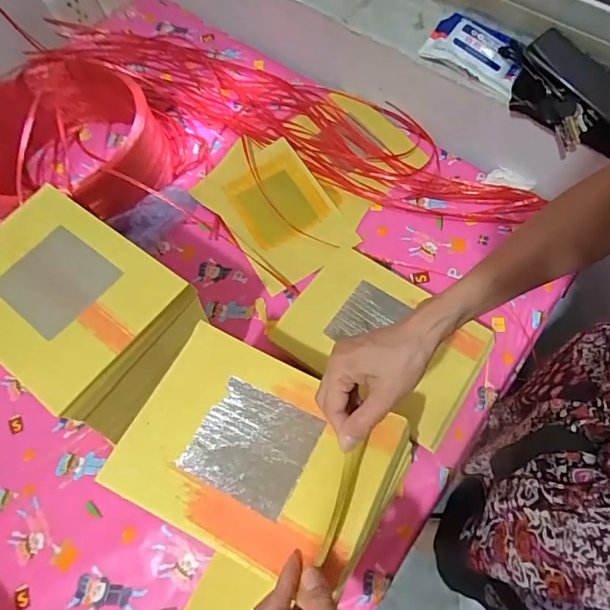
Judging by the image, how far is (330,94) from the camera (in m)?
0.823

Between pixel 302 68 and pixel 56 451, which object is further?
pixel 302 68

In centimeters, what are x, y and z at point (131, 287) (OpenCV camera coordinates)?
(-17.4, -2.1, 51.5)

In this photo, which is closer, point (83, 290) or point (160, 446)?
point (160, 446)

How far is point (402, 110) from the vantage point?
30.03 inches

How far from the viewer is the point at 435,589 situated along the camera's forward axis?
1.195 meters

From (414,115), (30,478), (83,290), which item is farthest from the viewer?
(414,115)

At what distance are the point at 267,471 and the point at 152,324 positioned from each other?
7.11 inches

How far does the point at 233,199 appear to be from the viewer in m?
0.761

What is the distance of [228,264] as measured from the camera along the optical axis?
72.7cm

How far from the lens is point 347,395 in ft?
1.325

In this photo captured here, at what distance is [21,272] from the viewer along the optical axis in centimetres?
53.8

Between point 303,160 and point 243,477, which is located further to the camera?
point 303,160

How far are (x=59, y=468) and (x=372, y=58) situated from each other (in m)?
0.720

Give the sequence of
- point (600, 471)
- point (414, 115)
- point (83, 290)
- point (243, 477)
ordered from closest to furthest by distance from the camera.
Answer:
point (600, 471) < point (243, 477) < point (83, 290) < point (414, 115)

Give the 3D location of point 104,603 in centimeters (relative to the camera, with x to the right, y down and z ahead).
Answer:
(-21.0, 31.8, 58.0)

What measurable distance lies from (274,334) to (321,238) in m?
0.189

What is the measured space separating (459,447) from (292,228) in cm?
38.8

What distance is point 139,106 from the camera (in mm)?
733

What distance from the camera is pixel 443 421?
0.548 metres

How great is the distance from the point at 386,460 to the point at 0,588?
0.468 metres

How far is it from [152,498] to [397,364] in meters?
0.248

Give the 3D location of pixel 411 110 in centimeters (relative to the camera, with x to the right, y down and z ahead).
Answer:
(17.7, -32.3, 74.6)
